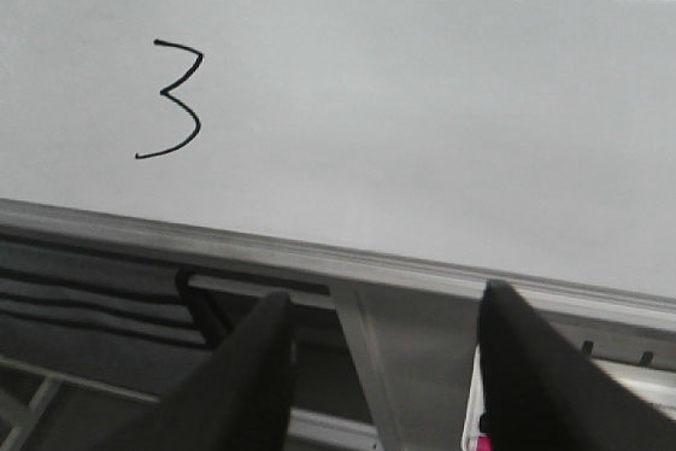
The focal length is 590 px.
Do we move right or left to line up with the whiteboard @ (566,130)?
right

tcp to the whiteboard @ (566,130) along the approach axis, how far
No need to be exact.
roughly 19 centimetres

